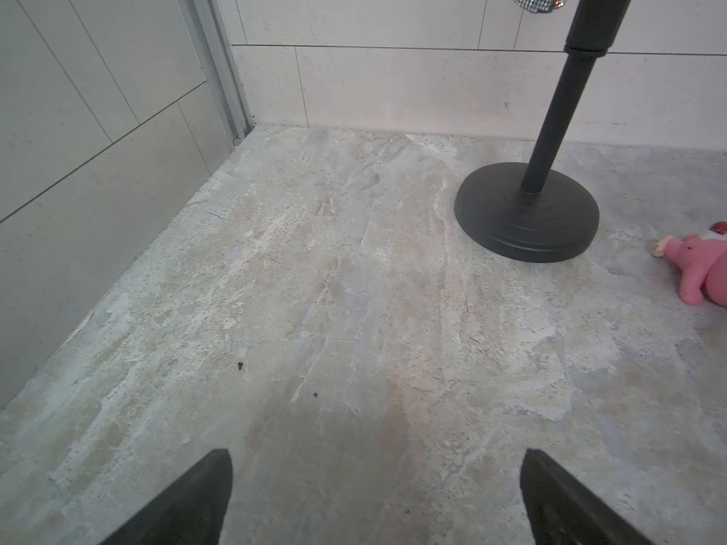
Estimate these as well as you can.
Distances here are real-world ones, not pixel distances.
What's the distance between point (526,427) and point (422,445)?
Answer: 56 millimeters
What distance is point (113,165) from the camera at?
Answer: 277 millimeters
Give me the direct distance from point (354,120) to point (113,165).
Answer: 268 millimeters
